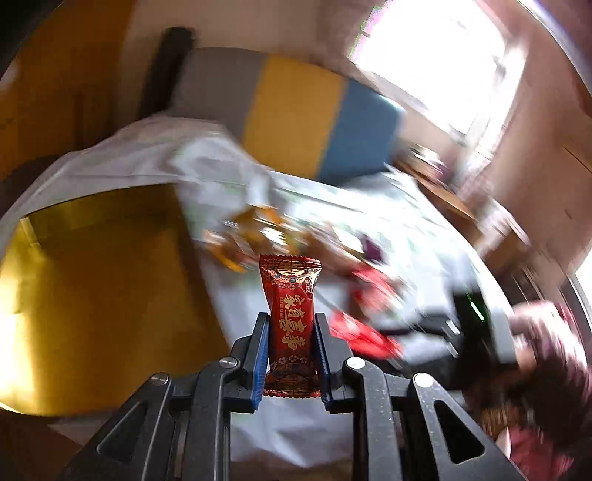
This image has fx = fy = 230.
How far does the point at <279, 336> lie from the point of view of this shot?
The depth is 104 mm.
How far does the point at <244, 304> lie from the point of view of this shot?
The depth is 244 mm.
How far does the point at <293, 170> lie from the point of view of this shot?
The depth is 1012 mm.
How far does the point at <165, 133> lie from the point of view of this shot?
The depth is 536 mm.
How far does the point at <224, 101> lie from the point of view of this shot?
The depth is 779 mm.
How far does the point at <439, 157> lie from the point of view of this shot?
The depth is 1347 mm.
